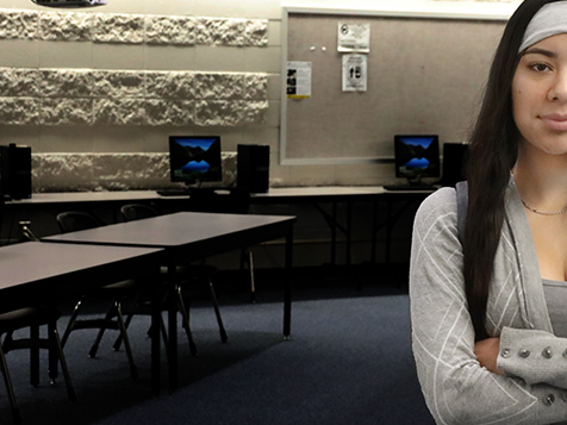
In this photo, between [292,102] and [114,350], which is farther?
[292,102]

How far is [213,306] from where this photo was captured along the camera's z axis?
6.16m

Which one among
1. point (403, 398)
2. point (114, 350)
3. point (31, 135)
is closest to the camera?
point (403, 398)

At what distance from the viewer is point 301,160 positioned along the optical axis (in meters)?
7.90

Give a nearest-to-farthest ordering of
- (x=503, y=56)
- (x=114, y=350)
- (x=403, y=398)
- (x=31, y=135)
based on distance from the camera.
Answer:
(x=503, y=56)
(x=403, y=398)
(x=114, y=350)
(x=31, y=135)

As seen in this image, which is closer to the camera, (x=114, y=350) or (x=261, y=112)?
(x=114, y=350)

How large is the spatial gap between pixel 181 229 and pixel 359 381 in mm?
1328

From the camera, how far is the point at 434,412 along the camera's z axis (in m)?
1.21

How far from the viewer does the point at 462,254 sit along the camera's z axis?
1.21 meters

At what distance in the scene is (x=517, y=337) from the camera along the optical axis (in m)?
1.16

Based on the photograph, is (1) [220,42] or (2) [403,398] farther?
(1) [220,42]

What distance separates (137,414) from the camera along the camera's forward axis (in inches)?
166

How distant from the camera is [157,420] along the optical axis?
13.6ft

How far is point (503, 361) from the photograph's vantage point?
1.16 m

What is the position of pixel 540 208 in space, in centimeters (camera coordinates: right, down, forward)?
(33, 0, 122)

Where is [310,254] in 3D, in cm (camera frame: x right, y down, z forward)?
(23, 36, 797)

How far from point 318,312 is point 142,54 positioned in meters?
2.50

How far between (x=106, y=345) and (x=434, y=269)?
14.8 ft

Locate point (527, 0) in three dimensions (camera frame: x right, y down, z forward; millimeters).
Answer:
(312, -271, 1207)

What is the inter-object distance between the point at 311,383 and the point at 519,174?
3.63 m

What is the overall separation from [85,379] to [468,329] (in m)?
3.83

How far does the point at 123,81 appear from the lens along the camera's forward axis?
286 inches

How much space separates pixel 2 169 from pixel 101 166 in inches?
36.4
